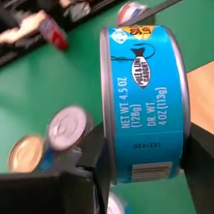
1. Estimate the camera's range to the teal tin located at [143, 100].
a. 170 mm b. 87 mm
b
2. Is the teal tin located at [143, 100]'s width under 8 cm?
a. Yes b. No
a
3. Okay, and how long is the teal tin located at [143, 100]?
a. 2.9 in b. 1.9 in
a
